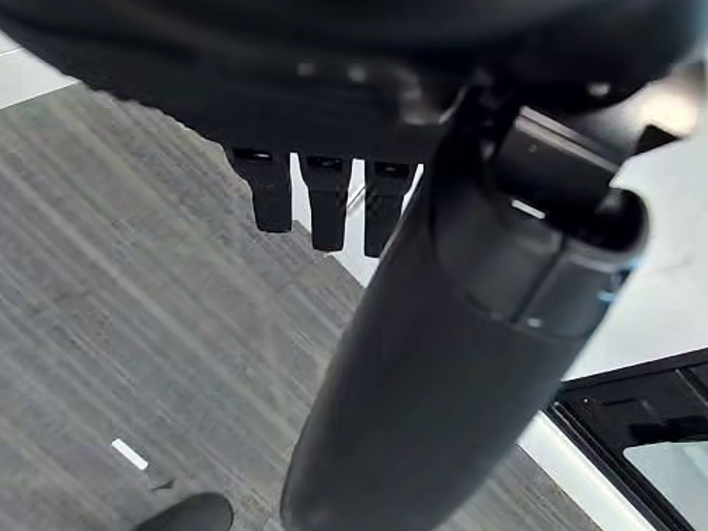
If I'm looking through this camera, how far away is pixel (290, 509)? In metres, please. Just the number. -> 0.102
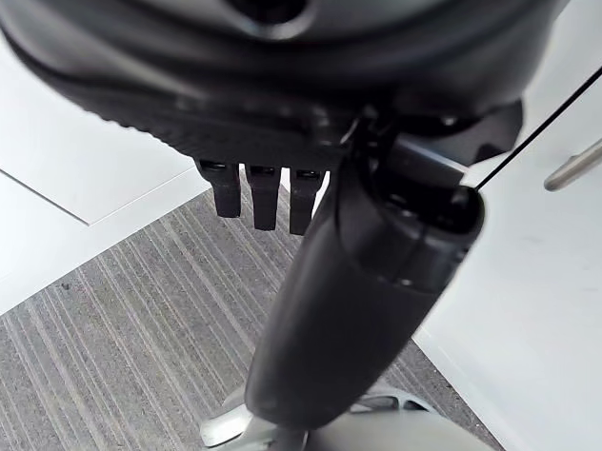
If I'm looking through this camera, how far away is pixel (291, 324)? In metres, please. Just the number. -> 0.072
